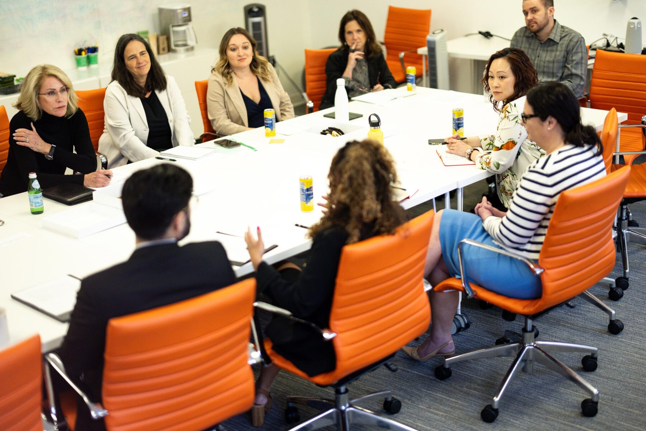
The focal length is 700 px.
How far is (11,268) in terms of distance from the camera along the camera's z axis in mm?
2527

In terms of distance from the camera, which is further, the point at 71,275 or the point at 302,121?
the point at 302,121

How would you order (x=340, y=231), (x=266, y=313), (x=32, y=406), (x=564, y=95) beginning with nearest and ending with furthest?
(x=32, y=406) → (x=340, y=231) → (x=564, y=95) → (x=266, y=313)

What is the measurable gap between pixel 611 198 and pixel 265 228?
4.21ft

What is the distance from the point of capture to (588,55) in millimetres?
5235

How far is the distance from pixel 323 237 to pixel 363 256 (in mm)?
157

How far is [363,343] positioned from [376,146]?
627 mm

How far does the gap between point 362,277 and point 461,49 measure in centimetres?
434

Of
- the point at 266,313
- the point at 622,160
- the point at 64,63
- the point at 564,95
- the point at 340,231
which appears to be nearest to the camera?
the point at 340,231

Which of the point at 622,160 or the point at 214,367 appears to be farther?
the point at 622,160

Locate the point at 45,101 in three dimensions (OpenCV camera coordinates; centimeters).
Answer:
(-140, -58, 351)

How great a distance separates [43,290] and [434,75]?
437cm

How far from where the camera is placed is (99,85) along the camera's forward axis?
5421 millimetres

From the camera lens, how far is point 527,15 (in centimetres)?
499

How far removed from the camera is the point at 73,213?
9.66 feet

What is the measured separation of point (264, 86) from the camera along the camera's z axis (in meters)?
4.56

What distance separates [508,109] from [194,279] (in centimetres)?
190

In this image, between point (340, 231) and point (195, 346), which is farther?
point (340, 231)

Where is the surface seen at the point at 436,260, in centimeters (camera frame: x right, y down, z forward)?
(48, 19, 298)

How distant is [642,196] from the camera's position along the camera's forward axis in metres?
3.53

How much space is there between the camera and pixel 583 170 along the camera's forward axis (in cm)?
261

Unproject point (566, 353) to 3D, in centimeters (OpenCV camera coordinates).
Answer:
(107, 61, 310)

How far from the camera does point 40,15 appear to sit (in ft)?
17.9
